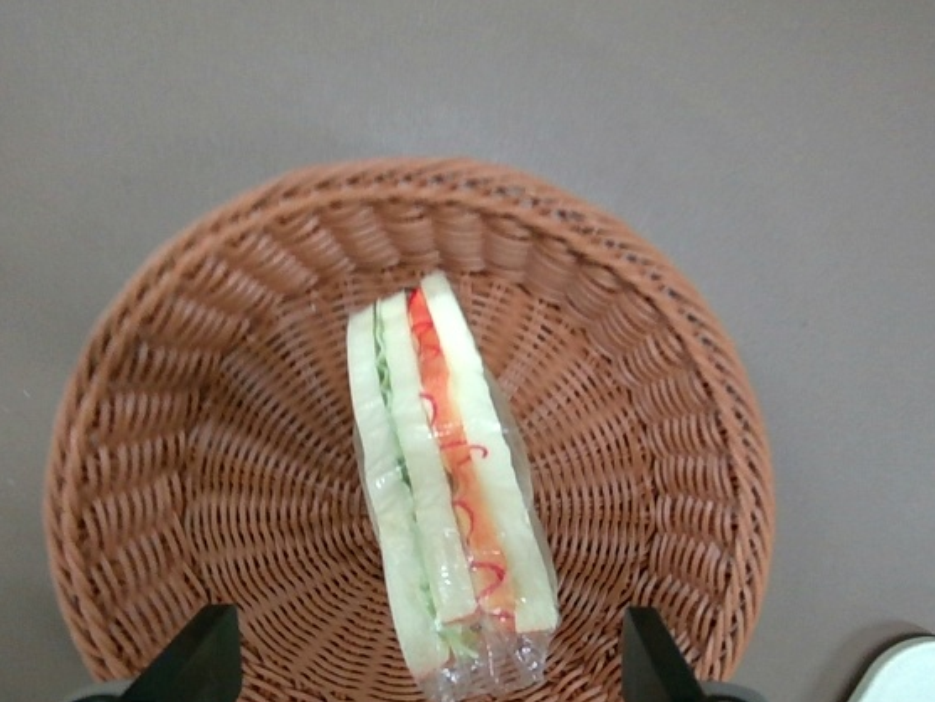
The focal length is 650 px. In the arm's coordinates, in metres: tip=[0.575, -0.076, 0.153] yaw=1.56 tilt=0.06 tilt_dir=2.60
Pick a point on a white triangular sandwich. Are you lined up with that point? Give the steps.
White triangular sandwich: at (443, 501)
Spot straight below the gripper: (440, 572)
Gap right in the picture ≈ 0.001 m
Gap up in the picture ≈ 0.018 m
Picture right, in the arm's axes = (cos(yaw), sin(yaw)) = (cos(1.56), sin(1.56)) = (0.011, 1.000)
Picture up, in the arm's axes = (-sin(yaw), cos(yaw)) = (-1.000, 0.011)
Move = gap right × picture right + gap up × picture up = 0.001 × (0.011, 1.000) + 0.018 × (-1.000, 0.011) = (-0.018, 0.001) m
Target = tip + move = (0.575, -0.076) + (-0.018, 0.001) = (0.557, -0.075) m
Distance to move = √((-0.018)² + 0.001²) = 0.018 m
Lined up (within 0.02 m)? 0.018 < 0.02, so yes
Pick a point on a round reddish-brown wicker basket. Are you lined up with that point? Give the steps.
Round reddish-brown wicker basket: at (161, 450)
Spot straight below the gripper: (440, 572)
Gap right in the picture ≈ -0.125 m
Gap up in the picture ≈ 0.022 m
Picture right, in the arm's axes = (cos(yaw), sin(yaw)) = (cos(1.56), sin(1.56)) = (0.011, 1.000)
Picture up, in the arm's axes = (-sin(yaw), cos(yaw)) = (-1.000, 0.011)
Move = gap right × picture right + gap up × picture up = -0.125 × (0.011, 1.000) + 0.022 × (-1.000, 0.011) = (-0.023, -0.125) m
Target = tip + move = (0.575, -0.076) + (-0.023, -0.125) = (0.552, -0.201) m
Distance to move = √((-0.023)² + (-0.125)²) = 0.127 m
Lined up (within 0.02 m)? 0.127 ≥ 0.02, so no
